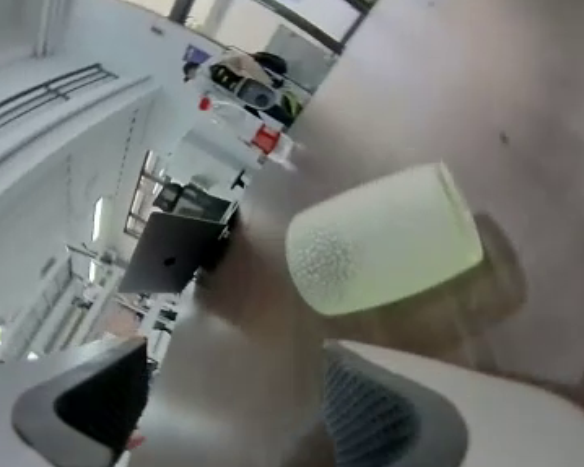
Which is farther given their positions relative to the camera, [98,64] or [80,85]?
[98,64]

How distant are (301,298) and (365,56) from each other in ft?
1.43

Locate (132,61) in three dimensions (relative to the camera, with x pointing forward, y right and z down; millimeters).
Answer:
(2812, -2402, -2769)

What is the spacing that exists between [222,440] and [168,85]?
434.9 centimetres

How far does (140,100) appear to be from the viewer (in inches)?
109.32

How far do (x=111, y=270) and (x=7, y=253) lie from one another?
1740mm

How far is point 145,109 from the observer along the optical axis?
338.2 cm

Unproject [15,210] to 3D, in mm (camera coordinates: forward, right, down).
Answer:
(1522, -2783, -194)

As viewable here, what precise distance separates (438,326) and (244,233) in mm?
436

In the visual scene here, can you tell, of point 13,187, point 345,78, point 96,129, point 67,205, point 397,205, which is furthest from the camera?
point 67,205

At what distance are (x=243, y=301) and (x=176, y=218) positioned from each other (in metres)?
0.25

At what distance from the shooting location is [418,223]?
13.0cm

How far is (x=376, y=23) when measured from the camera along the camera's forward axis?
409 millimetres

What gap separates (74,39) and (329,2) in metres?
4.15

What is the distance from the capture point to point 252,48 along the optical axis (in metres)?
3.13

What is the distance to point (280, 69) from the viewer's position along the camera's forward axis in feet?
9.18

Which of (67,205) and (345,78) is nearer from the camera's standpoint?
(345,78)

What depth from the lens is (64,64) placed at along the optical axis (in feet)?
7.64

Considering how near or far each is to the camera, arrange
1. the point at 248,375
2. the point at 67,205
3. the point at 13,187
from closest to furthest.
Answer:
the point at 248,375
the point at 13,187
the point at 67,205

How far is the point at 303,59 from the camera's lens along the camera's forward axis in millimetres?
3063

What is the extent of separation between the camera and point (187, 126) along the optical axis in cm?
368.0

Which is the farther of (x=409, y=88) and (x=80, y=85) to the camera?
(x=80, y=85)

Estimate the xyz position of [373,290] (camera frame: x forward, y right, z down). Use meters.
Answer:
(0.146, 0.048, 0.033)
